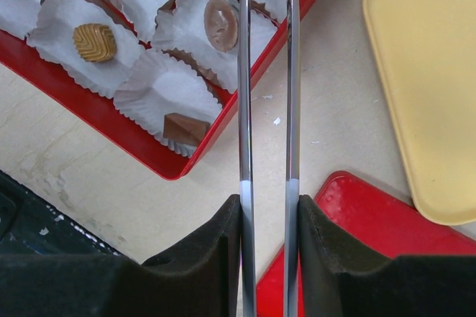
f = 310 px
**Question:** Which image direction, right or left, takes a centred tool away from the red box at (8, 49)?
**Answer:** right

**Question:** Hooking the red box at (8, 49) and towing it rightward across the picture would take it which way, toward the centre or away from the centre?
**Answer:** toward the centre

